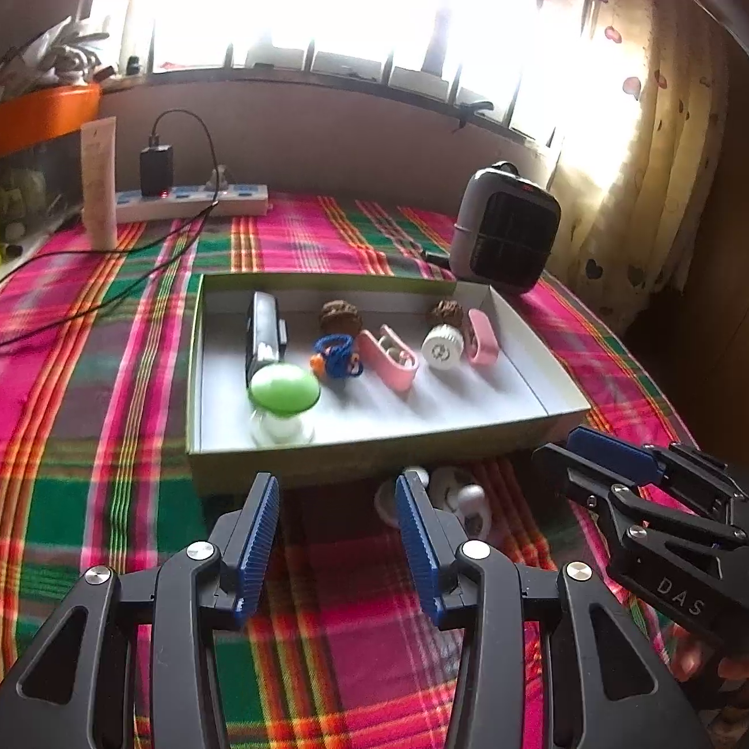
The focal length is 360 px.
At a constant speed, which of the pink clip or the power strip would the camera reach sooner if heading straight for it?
The pink clip
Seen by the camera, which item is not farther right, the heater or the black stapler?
The black stapler
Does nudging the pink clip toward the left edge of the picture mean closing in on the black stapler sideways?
Yes
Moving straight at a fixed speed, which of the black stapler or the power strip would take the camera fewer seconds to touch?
The black stapler
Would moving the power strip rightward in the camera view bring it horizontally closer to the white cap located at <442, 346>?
Yes
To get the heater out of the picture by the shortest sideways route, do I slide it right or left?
Right
